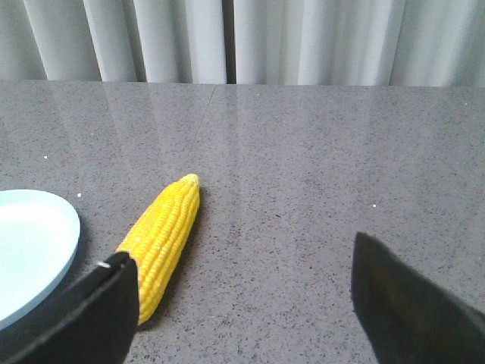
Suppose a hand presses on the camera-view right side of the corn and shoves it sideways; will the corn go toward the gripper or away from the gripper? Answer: away from the gripper
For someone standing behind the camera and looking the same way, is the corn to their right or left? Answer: left
